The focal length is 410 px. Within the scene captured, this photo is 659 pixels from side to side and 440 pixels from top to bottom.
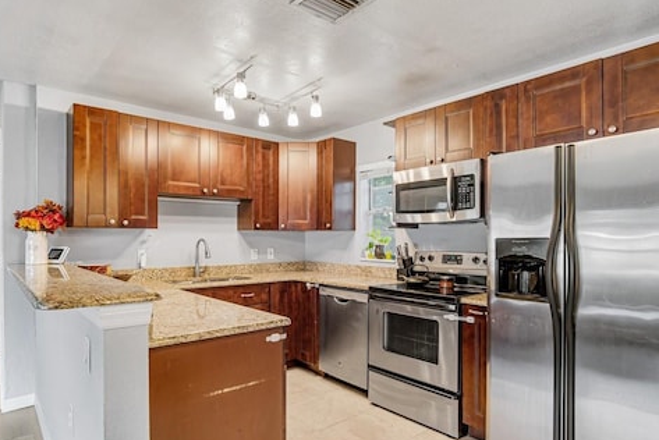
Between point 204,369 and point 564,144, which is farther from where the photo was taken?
point 564,144

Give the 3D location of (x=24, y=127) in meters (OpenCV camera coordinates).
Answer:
(-2.46, -0.74, 3.35)

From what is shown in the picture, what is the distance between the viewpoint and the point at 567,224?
2.12m

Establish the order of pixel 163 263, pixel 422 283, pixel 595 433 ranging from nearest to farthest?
pixel 595 433 < pixel 422 283 < pixel 163 263

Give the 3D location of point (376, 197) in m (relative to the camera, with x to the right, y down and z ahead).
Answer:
(0.49, -0.23, 4.33)

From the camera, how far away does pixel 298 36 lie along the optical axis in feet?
8.39

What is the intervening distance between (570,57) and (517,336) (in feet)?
6.31

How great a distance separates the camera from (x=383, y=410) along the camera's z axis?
10.4ft

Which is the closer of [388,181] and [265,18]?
[265,18]

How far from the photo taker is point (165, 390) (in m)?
1.52

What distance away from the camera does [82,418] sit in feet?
5.36

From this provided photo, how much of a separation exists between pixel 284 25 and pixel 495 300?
78.2 inches

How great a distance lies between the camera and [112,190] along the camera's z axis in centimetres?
337

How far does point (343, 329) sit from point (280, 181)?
1721 mm

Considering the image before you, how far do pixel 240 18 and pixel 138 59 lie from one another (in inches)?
37.7

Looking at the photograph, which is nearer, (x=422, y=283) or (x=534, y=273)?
(x=534, y=273)

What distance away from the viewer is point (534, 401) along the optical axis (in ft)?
7.18

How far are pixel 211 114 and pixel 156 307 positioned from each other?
8.35ft

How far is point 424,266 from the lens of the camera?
3.66 metres

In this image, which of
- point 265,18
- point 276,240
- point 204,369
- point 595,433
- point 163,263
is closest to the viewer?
point 204,369

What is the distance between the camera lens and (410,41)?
2.61 metres

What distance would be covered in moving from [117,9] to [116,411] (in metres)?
2.02

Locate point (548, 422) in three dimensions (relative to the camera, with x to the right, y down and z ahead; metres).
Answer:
(1.15, 1.07, 2.13)
